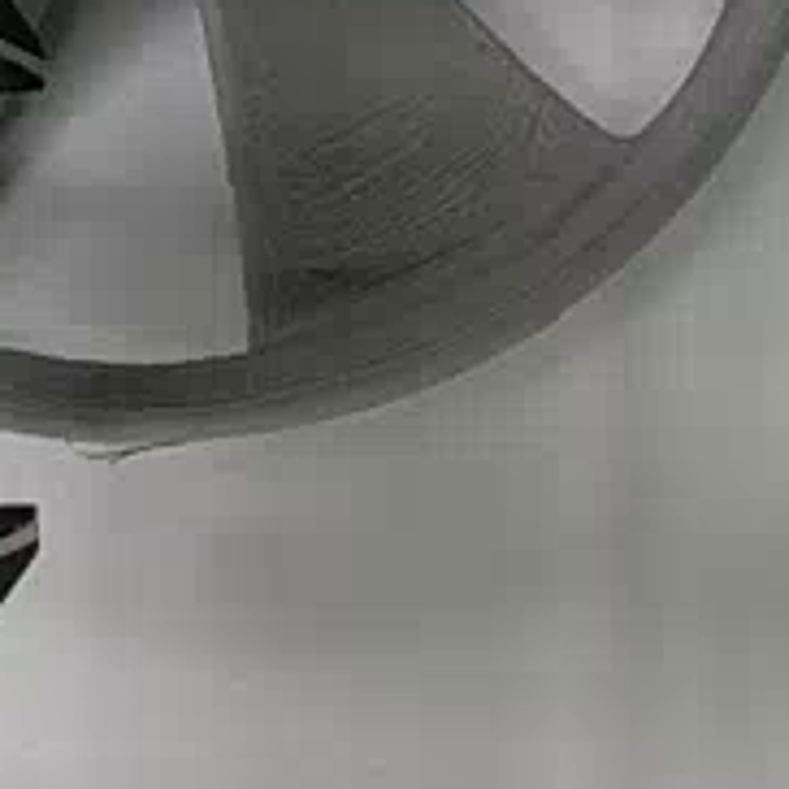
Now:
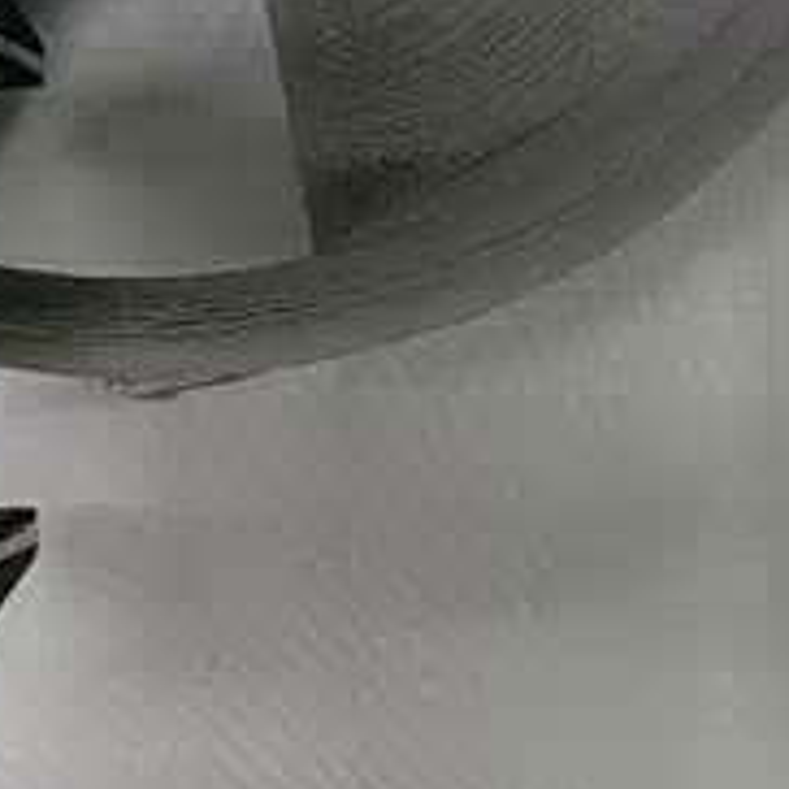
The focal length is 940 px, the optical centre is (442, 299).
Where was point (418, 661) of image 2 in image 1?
[315, 685]
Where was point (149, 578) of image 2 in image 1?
[93, 606]
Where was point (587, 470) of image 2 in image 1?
[465, 532]
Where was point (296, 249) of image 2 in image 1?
[233, 337]
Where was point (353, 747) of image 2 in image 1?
[256, 755]
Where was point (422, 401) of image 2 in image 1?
[332, 467]
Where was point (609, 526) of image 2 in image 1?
[480, 580]
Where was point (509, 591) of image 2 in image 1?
[395, 630]
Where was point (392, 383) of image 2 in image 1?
[307, 451]
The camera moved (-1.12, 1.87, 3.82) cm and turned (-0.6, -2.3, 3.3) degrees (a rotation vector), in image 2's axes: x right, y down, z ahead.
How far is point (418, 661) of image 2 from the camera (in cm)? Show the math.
Same point in image 1: (315, 685)
Lens distortion: small
Without the rotation = (315, 685) rotated by (0.6, 2.3, -3.3) degrees = (376, 678)
Parallax in x = 376 - 418 = -42 px
Pixels from centre = 376 - 442 = -66 px
Depth = (focal length * move right - pixels from centre * move ahead) / parallax = (940 * (-1.12) - (-66) * 3.82) / (-42) = (-1052.8 - (-252.12)) / (-42) = -800.68 / (-42) = 19.1 cm
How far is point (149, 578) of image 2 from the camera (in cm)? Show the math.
Same point in image 1: (93, 606)
Lens distortion: small
Without the rotation = (93, 606) rotated by (0.6, 2.3, -3.3) degrees = (154, 609)
Parallax in y = 609 - 578 = 31 px
Pixels from centre = 609 - 299 = 310 px
Depth = (focal length * move down - pixels from centre * move ahead) / parallax = (940 * 1.87 - 310 * 3.82) / 31 = (1757.8 - 1184.2) / 31 = 573.6 / 31 = 18.5 cm
